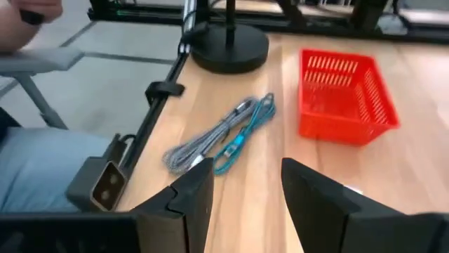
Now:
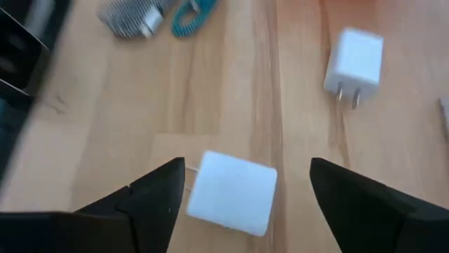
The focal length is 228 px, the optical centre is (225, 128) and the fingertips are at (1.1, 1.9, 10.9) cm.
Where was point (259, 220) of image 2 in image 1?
out of view
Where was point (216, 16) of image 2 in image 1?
[240, 161]
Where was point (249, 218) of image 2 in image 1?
out of view
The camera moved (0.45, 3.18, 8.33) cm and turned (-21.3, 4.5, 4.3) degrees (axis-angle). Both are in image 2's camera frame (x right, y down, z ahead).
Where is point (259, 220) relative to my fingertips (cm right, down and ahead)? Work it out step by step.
Match in image 1: out of view, so can't triangulate
Depth by eye: about 12.6 cm
Right of the camera = (x - centre x) * depth / focal length = (259 - 225) * 12.6 / 228 = 1.9 cm
Down from the camera = (y - centre y) * depth / focal length = (220 - 128) * 12.6 / 228 = 5.1 cm
From the fingertips = (right, down, depth) - fingertips = (1.9, 5.1, 12.6) - (1.1, 1.9, 10.9) = (0.8, 3.2, 1.7) cm
Would the fingertips close on that exact spot? no
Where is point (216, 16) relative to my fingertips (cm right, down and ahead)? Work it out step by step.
Match in image 1: (240, 161)
Lens distortion: small
With the camera's turn undone = (240, 161) rotated by (21.3, -4.5, -4.3) degrees = (221, 75)
Shift in y = 75 - 16 = 59 px
Pixels from centre = 75 - 128 = -53 px
Depth = (focal length * move down - pixels from centre * move ahead) / shift = (228 * 3.18 - (-53) * 8.33) / 59 = (725.04 - (-441.49)) / 59 = 1166.53 / 59 = 19.8 cm
Right of the camera = (x - centre x) * depth / focal length = (216 - 225) * 19.8 / 228 = -0.8 cm
Down from the camera = (y - centre y) * depth / focal length = (16 - 128) * 19.8 / 228 = -9.7 cm
From the fingertips = (right, down, depth) - fingertips = (-0.8, -9.7, 19.8) - (1.1, 1.9, 10.9) = (-1.9, -11.6, 8.9) cm
Would the fingertips close on that exact spot? no
